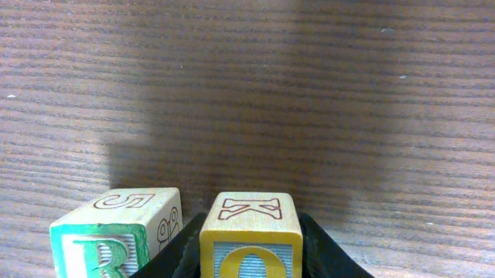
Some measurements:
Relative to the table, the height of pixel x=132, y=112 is 0.0 centimeters.
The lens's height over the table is 9.6 centimeters.
